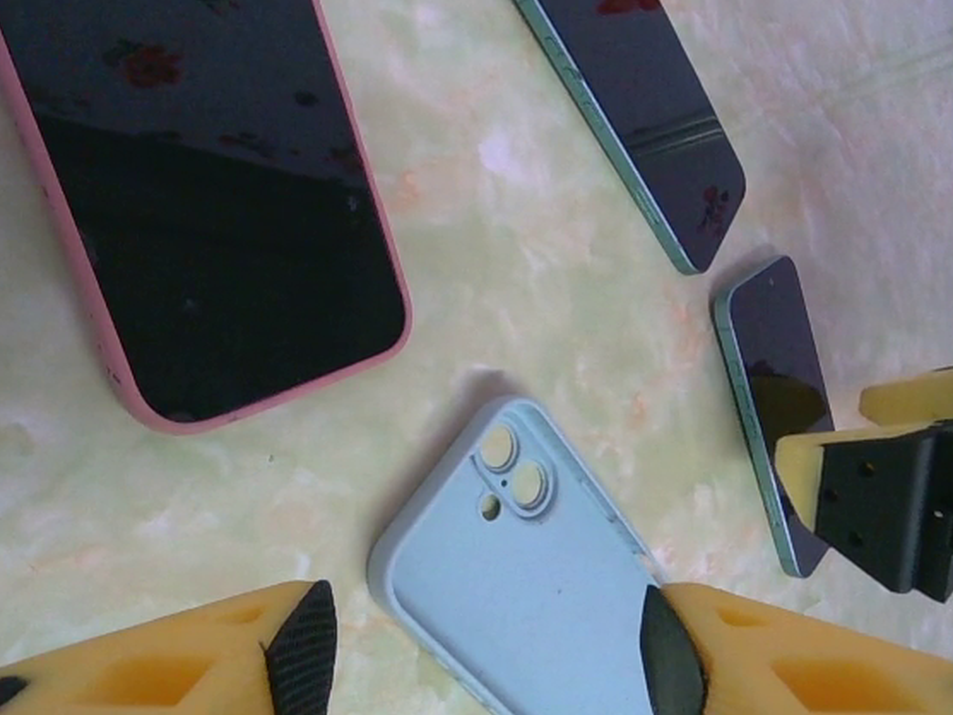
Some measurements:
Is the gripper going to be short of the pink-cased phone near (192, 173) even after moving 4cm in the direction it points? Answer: yes
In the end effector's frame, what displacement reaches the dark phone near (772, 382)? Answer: 12.9cm right; 8.7cm down; 20.0cm forward
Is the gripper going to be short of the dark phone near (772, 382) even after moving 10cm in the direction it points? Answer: yes
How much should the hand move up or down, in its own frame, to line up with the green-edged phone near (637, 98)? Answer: 3.5cm up
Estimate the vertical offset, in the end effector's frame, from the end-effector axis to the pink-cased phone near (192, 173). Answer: 3.7cm up
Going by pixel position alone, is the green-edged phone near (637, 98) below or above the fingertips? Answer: above
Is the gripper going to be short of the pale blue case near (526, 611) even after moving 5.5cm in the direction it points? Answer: yes
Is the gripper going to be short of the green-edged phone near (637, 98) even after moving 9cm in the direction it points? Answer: yes
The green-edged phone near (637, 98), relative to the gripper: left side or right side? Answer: right
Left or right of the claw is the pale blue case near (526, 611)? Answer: right
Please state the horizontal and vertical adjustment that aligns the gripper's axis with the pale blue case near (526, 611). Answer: 1.1cm right; 9.8cm down
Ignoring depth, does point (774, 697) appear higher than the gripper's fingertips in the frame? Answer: no
